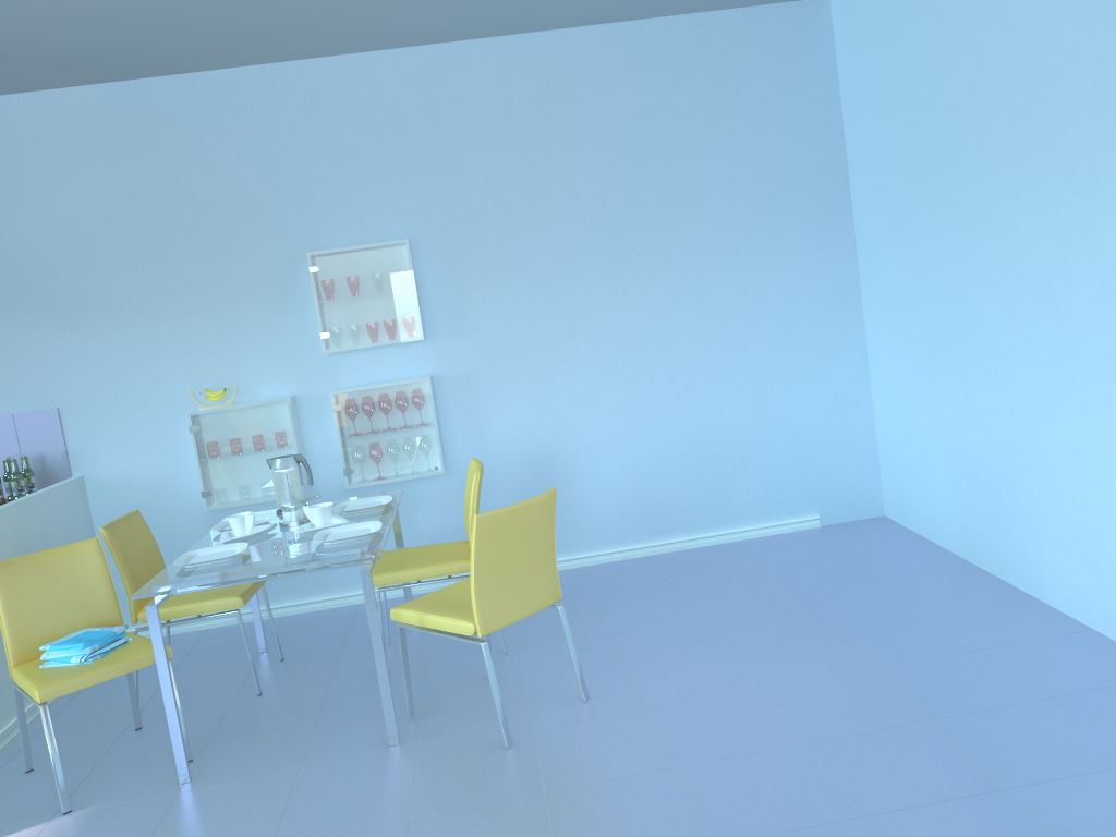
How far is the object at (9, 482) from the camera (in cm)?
418.7
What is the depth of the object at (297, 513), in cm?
362.1
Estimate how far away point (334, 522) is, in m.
3.437
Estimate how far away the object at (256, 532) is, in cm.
348.4
